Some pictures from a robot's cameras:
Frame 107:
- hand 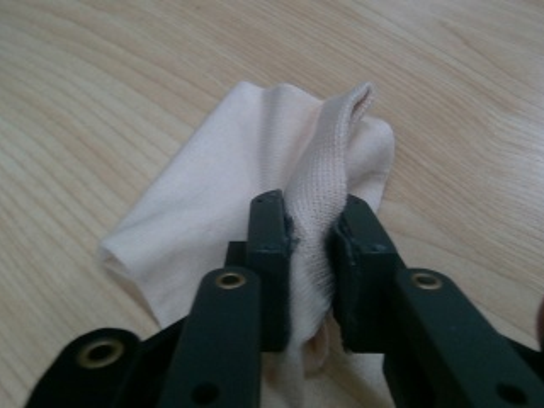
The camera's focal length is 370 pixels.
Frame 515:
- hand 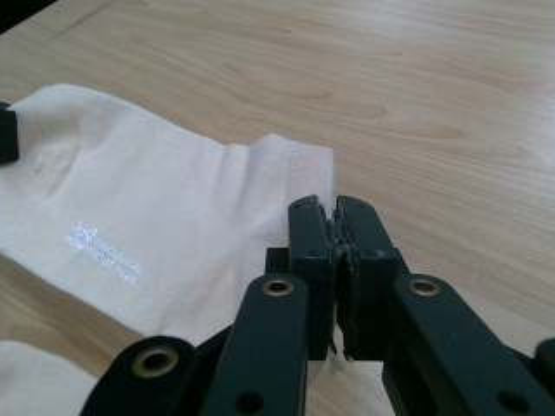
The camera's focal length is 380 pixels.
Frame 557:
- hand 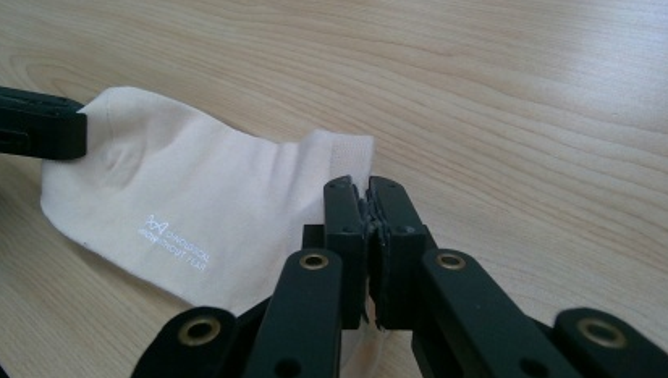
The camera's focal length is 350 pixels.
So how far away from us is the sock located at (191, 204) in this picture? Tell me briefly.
About 161 mm from the camera.
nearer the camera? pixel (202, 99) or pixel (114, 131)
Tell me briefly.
Pixel (114, 131), it seems.
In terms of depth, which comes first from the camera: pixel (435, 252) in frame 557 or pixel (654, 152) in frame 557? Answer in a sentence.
Pixel (435, 252) in frame 557 is nearer.
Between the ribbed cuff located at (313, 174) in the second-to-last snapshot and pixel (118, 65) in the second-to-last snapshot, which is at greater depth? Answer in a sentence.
Pixel (118, 65) in the second-to-last snapshot is deeper.
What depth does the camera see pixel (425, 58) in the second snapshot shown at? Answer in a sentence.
It's 262 mm away.
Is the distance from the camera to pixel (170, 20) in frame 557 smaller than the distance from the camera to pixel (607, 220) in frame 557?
No.
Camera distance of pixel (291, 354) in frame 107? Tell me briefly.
Maybe 79 mm.
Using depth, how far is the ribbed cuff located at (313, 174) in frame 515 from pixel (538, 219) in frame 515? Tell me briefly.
Looks like 127 mm.
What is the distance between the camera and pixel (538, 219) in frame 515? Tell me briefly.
175 mm or so.
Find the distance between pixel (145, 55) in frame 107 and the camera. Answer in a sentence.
It's about 160 mm away.
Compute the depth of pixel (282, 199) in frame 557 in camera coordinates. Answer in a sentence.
The camera is 138 mm from pixel (282, 199) in frame 557.
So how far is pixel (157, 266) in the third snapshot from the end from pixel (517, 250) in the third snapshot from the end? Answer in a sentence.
That's roughly 104 mm.
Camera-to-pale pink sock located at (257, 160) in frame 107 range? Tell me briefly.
Estimated at 107 mm.
